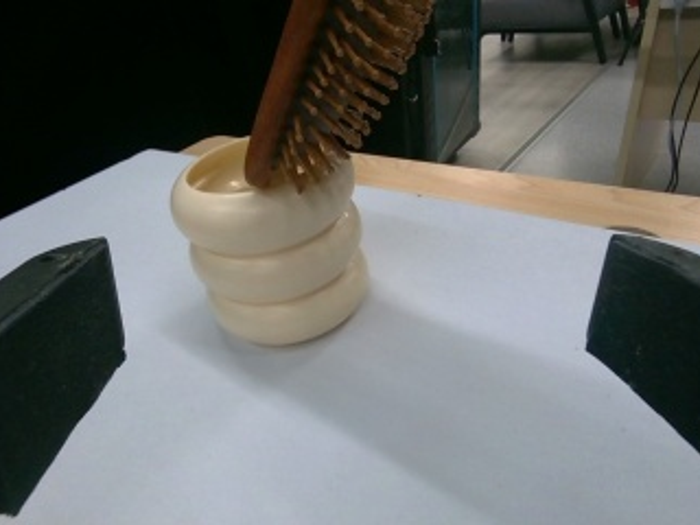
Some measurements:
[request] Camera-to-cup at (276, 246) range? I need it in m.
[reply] 0.237 metres
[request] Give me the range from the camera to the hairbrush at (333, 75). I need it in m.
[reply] 0.186 metres
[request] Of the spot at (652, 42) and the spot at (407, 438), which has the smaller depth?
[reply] The spot at (407, 438)
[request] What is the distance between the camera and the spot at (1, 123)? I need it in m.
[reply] 1.032 metres
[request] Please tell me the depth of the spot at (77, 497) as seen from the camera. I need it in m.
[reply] 0.215 metres
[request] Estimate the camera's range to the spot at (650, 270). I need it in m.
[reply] 0.083 metres
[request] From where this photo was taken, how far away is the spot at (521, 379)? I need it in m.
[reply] 0.238 metres
